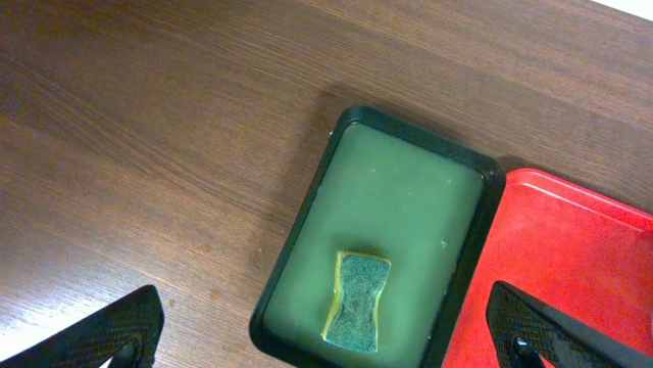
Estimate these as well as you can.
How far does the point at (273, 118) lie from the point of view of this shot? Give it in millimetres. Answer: 399
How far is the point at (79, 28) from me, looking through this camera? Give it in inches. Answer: 16.4
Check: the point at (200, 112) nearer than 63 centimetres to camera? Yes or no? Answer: yes
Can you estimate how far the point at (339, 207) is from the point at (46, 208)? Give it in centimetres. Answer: 33.7
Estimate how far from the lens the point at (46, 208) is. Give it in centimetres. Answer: 37.7
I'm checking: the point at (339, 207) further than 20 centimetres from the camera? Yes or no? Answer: yes
